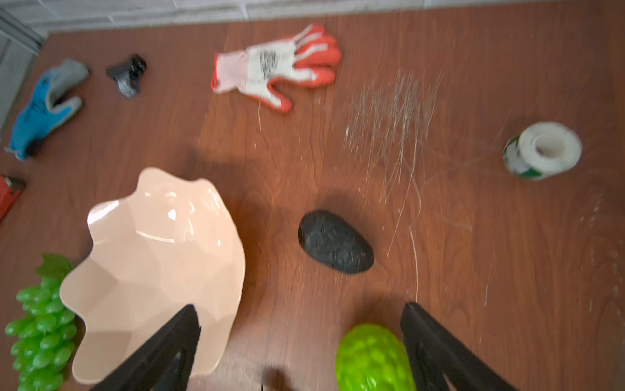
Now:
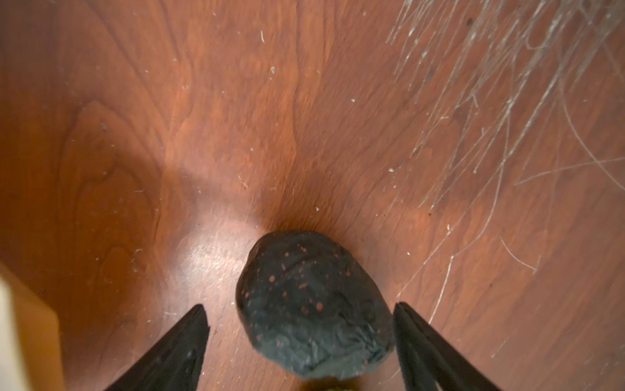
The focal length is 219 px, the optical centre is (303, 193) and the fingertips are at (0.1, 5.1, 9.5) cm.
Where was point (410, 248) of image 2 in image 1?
[383, 225]
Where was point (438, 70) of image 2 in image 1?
[365, 149]
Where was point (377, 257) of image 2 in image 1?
[367, 232]
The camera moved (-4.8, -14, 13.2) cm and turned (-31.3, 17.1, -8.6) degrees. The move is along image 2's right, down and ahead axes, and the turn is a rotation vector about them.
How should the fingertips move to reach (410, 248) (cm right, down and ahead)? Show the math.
Same point in image 1: (383, 225)
Lens distortion: small
Without the rotation = (383, 225) rotated by (31.3, -17.1, 8.6) degrees = (319, 109)
Parallax in y = 109 - 248 = -139 px
Pixels from centre = 109 - 193 = -84 px
Depth = (focal length × move down - pixels from centre × move ahead) / parallax = (219 × (-14) - (-84) × 13.2) / (-139) = (-3066 - (-1108.8)) / (-139) = -1957.2 / (-139) = 14.1 cm
Right of the camera ≈ 6.9 cm
Down from the camera ≈ 3.3 cm
From the fingertips = (right, down, depth) - fingertips = (6.9, 3.3, 14.1) - (0.1, 5.1, 9.5) = (6.8, -1.8, 4.6) cm
Between the fingers? no
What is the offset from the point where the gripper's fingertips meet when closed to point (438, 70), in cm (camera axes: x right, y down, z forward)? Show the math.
Same point in image 1: (365, 149)
Lens distortion: small
Without the rotation = (365, 149) rotated by (31.3, -17.1, 8.6) degrees = (323, 7)
Parallax in x = 323 - 438 = -115 px
Pixels from centre = 323 - 303 = 20 px
Depth = (focal length × move right - pixels from centre × move ahead) / parallax = (219 × (-4.8) - 20 × 13.2) / (-115) = (-1051.2 - 264) / (-115) = -1315.2 / (-115) = 11.4 cm
Right of the camera ≈ 7.0 cm
Down from the camera ≈ -5.9 cm
From the fingertips = (right, down, depth) - fingertips = (7.0, -5.9, 11.4) - (0.1, 5.1, 9.5) = (6.9, -11.0, 1.9) cm
Between the fingers? no
